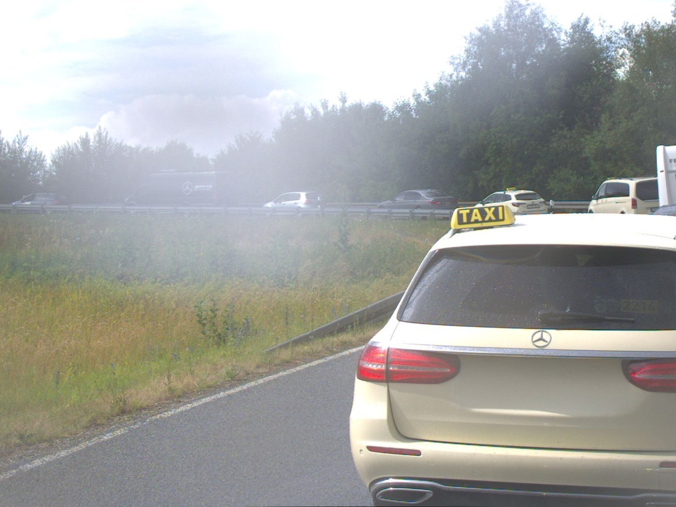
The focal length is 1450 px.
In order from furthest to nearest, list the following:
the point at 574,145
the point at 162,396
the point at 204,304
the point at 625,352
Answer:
the point at 574,145
the point at 204,304
the point at 162,396
the point at 625,352

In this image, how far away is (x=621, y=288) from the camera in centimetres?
584

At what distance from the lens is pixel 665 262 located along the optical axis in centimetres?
576

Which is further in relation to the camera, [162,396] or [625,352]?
[162,396]

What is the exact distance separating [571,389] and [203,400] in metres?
6.31

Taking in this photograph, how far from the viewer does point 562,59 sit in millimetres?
76340

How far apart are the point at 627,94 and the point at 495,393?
234ft

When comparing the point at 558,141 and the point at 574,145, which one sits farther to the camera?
the point at 558,141

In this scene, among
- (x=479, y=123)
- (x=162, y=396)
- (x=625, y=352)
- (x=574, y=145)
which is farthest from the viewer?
(x=479, y=123)

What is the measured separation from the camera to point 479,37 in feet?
258

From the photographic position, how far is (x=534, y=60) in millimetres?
77304

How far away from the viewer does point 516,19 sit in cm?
7900

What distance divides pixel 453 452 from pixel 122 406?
18.5ft

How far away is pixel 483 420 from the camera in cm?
570

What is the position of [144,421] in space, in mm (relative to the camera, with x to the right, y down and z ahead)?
(-1393, 1198, 10447)

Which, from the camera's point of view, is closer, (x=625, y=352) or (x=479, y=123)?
(x=625, y=352)

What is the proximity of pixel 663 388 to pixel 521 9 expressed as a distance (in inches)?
2950

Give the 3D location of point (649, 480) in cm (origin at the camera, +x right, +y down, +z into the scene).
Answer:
(118, 86, 548)

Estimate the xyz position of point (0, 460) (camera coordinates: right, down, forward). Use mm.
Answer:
(-2096, 1274, 9012)

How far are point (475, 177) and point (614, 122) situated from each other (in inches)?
312

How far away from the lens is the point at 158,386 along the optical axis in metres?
12.5

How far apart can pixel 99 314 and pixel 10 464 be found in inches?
428

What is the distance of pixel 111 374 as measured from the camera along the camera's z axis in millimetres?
14369
